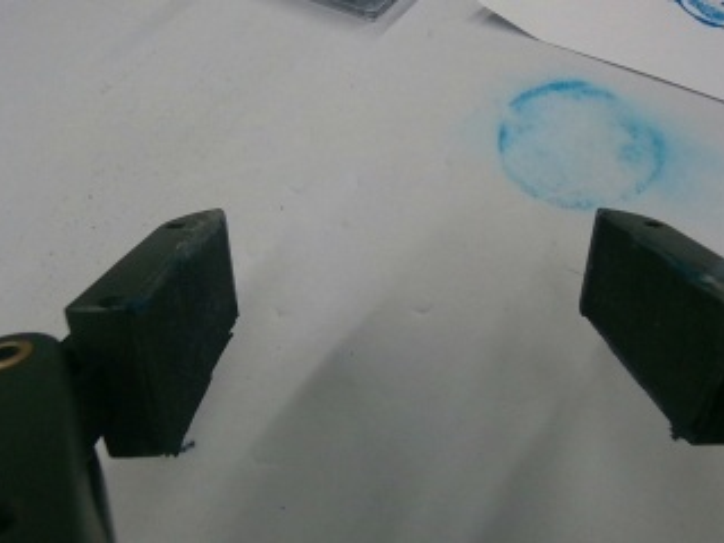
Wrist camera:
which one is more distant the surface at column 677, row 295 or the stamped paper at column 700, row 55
The stamped paper at column 700, row 55 is more distant.
